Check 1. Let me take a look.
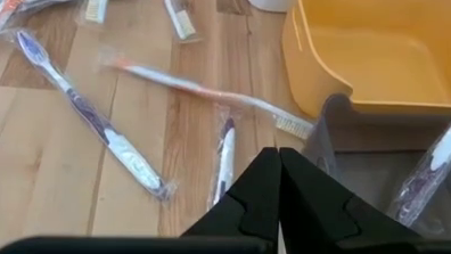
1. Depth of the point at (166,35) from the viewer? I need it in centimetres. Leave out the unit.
35.7
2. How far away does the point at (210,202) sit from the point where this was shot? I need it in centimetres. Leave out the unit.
28.4
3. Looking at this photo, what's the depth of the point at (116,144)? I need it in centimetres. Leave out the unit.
28.8
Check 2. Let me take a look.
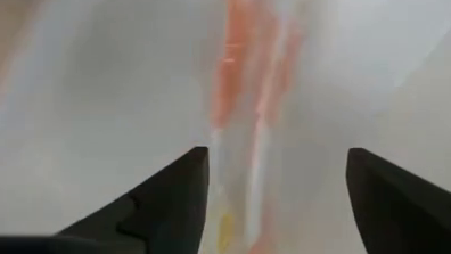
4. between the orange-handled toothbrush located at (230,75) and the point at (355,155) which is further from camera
orange-handled toothbrush located at (230,75)
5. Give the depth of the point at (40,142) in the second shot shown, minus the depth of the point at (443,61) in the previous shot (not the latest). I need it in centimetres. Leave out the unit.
-22.1
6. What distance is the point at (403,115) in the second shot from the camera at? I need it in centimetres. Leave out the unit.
16.6
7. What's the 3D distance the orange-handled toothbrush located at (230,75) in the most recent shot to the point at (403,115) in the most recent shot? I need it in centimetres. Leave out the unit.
8.3
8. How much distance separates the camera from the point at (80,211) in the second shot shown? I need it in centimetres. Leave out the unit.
18.2
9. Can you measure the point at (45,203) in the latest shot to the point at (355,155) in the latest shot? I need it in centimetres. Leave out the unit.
14.6
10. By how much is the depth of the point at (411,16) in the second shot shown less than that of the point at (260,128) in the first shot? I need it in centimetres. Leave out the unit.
17.9
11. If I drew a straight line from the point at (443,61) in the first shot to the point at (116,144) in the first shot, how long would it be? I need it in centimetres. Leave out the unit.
34.5
